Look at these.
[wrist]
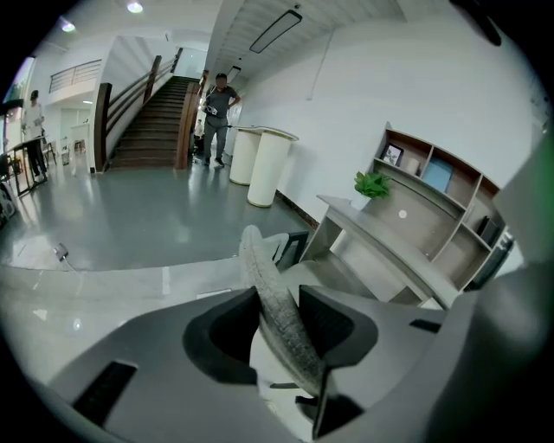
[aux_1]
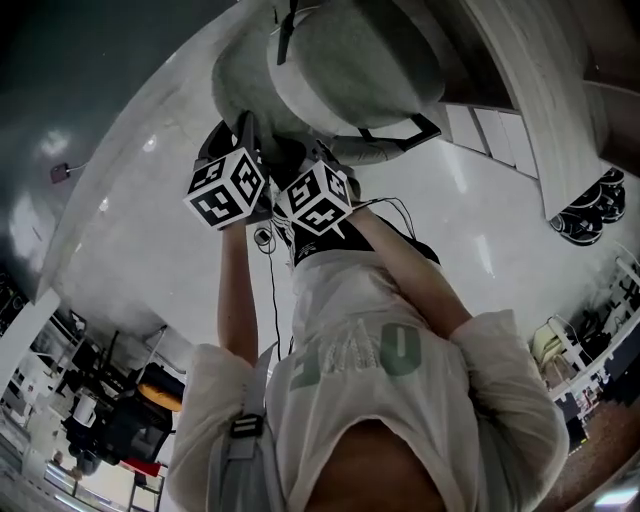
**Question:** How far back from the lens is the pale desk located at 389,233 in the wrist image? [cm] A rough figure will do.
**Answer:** about 56 cm

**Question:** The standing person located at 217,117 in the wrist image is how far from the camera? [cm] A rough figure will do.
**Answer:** about 188 cm

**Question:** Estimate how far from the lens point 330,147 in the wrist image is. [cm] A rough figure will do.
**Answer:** about 107 cm

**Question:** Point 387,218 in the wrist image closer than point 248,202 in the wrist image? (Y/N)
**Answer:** Y

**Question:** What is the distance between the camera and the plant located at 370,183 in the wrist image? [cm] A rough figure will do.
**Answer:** about 64 cm

